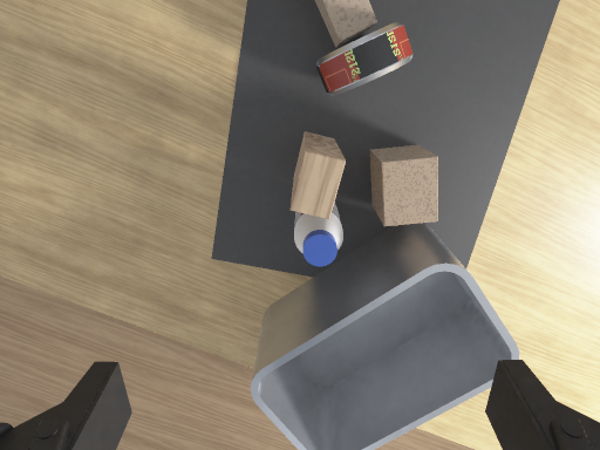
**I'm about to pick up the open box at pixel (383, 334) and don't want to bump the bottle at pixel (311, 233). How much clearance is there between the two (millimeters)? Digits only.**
42

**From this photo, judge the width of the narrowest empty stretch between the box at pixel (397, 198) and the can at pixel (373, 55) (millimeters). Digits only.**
70

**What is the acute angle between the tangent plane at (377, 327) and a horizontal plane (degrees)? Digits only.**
0

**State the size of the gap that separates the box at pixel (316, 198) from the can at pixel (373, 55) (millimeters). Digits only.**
42

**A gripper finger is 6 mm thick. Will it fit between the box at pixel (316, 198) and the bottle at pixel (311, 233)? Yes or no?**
yes

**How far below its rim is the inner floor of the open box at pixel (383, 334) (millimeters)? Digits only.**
117

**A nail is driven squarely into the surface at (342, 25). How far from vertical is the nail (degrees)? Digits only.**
1

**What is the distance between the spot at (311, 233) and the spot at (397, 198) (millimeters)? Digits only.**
92

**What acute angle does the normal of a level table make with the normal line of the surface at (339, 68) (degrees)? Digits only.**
38

